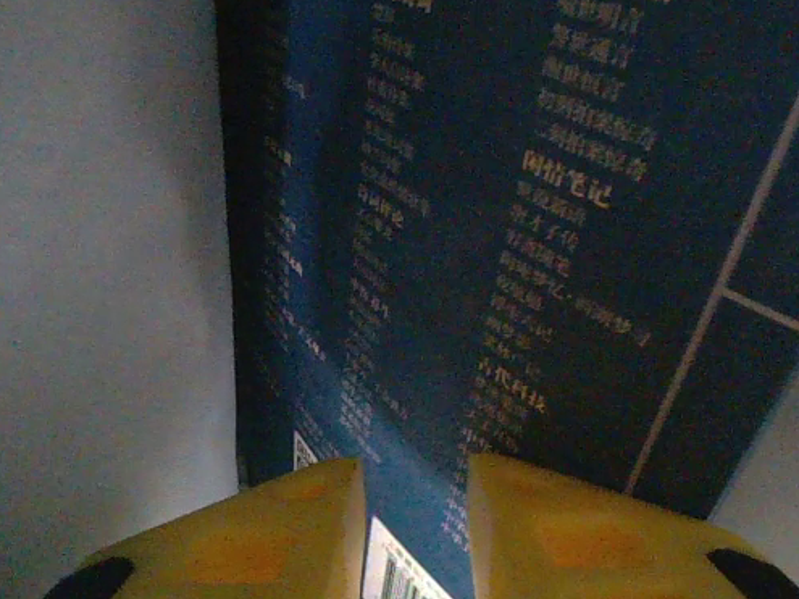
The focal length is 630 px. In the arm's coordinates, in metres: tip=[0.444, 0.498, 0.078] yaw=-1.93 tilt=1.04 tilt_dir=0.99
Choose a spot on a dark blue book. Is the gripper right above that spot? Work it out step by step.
Dark blue book: pixel (535, 180)
Going straight down, the gripper lands at: (460, 467)
Error right in the image ~ 0.015 m
Error up in the image ~ 0.046 m
Image right, in the arm's axes = (cos(yaw), sin(yaw)) = (cos(-1.93), sin(-1.93)) = (-0.352, -0.936)
Image up, in the arm's axes = (-sin(yaw), cos(yaw)) = (0.936, -0.352)
Move = error right * image right + error up * image up = 0.015 * (-0.352, -0.936) + 0.046 * (0.936, -0.352) = (0.038, -0.030) m
New position = tip + move = (0.444, 0.498) + (0.038, -0.030) = (0.482, 0.468) m
Distance to move = sqrt(0.038**2 + (-0.030)**2) = 0.048 m
Lined up (within 0.02 m)? 0.048 >= 0.02, so no
